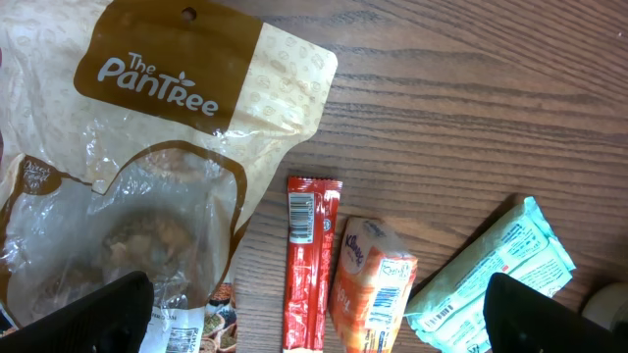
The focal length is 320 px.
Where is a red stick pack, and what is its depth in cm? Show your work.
Location: (312, 192)
Edges: (287, 264), (329, 267)
Size in the image = sqrt((329 - 287)^2 + (267 - 264)^2) = 42 px
Real size ≈ 2.8 cm
Distance = focal length * real size / size in the image = 320 * 2.8 / 42 = 21.3 cm
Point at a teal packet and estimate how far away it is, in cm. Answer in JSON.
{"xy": [517, 250], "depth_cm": 22.4}
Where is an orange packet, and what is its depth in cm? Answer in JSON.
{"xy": [376, 271], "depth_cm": 17.1}
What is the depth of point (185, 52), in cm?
15.2
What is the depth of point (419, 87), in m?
0.203
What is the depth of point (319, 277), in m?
0.210
